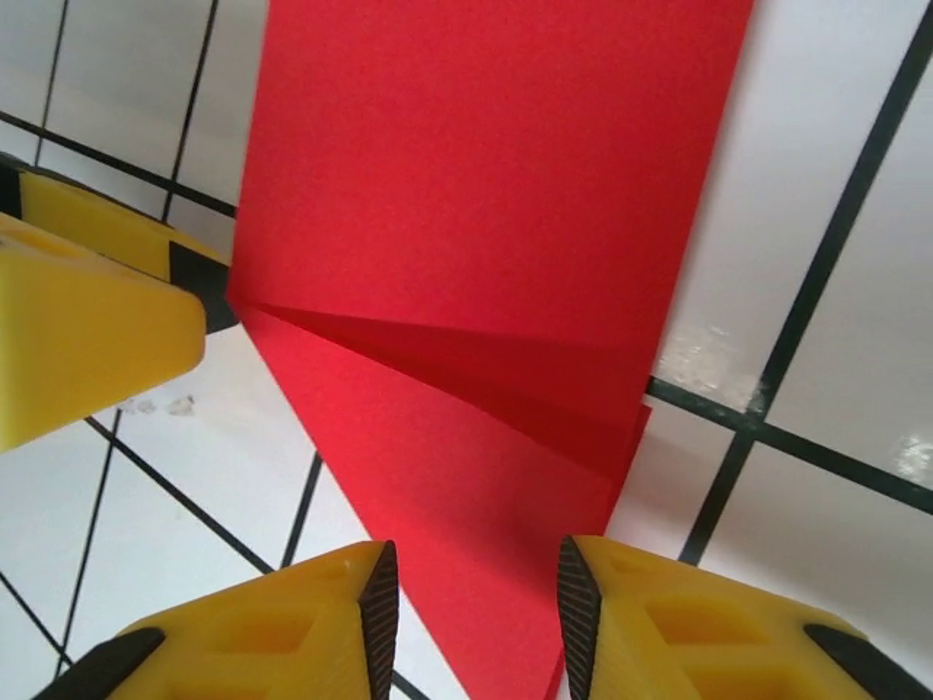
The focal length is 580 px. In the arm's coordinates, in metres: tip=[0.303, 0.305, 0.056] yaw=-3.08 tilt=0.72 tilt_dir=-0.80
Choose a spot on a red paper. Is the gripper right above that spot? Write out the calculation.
Red paper: pixel (474, 181)
Where the gripper would land: (563, 522)
Gap right in the image ≈ -0.017 m
Gap up in the image ≈ 0.077 m
Image right, in the arm's axes = (cos(yaw), sin(yaw)) = (cos(-3.08), sin(-3.08)) = (-0.998, -0.062)
Image up, in the arm's axes = (-sin(yaw), cos(yaw)) = (0.062, -0.998)
Move = gap right · image right + gap up · image up = -0.017 · (-0.998, -0.062) + 0.077 · (0.062, -0.998) = (0.022, -0.076) m
New position = tip + move = (0.303, 0.305) + (0.022, -0.076) = (0.325, 0.229) m
Length of the move = √(0.022² + (-0.076)²) = 0.079 m
Lined up (within 0.02 m)? 0.079 ≥ 0.02, so no
